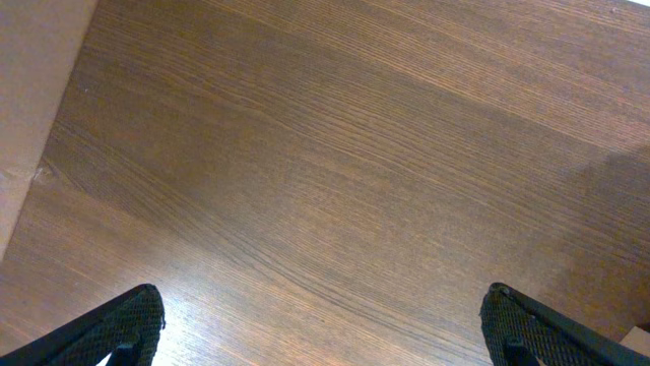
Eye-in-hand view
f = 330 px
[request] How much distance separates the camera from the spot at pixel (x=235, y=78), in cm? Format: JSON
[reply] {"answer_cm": 39.0}
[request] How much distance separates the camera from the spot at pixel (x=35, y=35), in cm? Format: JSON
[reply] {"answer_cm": 41.3}
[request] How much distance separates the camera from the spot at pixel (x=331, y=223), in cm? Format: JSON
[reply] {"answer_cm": 37.2}
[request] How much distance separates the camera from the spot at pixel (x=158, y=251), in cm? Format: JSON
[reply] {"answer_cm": 40.0}
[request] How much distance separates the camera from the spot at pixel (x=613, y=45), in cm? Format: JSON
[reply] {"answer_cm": 33.7}
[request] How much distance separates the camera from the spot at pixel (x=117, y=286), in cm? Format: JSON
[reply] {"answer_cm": 40.8}
